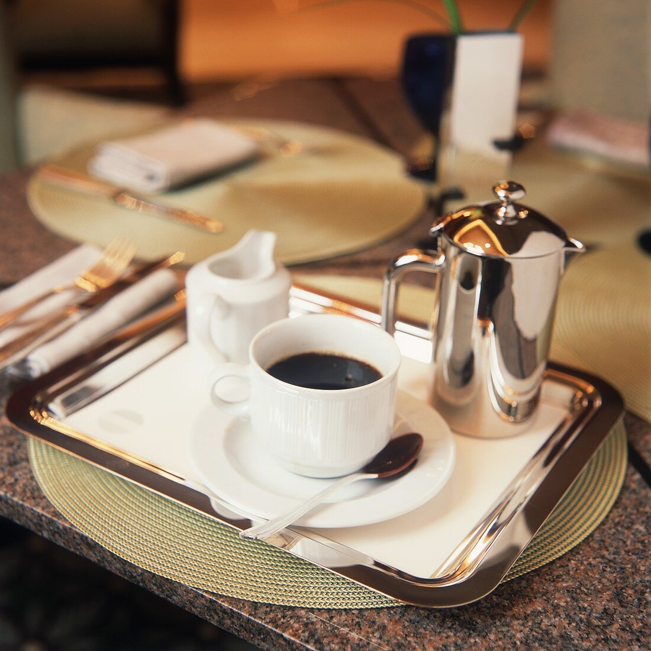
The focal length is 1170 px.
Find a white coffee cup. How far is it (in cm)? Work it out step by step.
Pixel: (317, 411)
Edge pixels: (213, 376), (394, 411)
Span in the image = sqrt((394 - 213)^2 + (411 - 376)^2) = 184 px
Real span: about 10.3 cm
Depth = focal length * real span / span in the image = 1170 * 10.3 / 184 = 65.5 cm
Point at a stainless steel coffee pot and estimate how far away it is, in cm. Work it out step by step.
Pixel: (489, 310)
Edge pixels: (480, 437), (499, 183)
Span in the image = sqrt((499 - 480)^2 + (437 - 183)^2) = 255 px
Real span: about 15.2 cm
Depth = focal length * real span / span in the image = 1170 * 15.2 / 255 = 69.7 cm
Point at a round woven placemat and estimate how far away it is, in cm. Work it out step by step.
Pixel: (270, 566)
Edge pixels: (70, 520), (593, 529)
Span in the image = sqrt((593 - 70)^2 + (529 - 520)^2) = 523 px
Real span: about 29.7 cm
Depth = focal length * real span / span in the image = 1170 * 29.7 / 523 = 66.4 cm
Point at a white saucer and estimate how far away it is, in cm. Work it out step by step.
Pixel: (287, 489)
Edge pixels: (195, 469), (451, 471)
Span in the image = sqrt((451 - 195)^2 + (471 - 469)^2) = 256 px
Real span: about 14.5 cm
Depth = focal length * real span / span in the image = 1170 * 14.5 / 256 = 66.3 cm
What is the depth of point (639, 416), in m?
0.785
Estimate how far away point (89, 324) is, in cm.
83.3
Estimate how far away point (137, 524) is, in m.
0.667
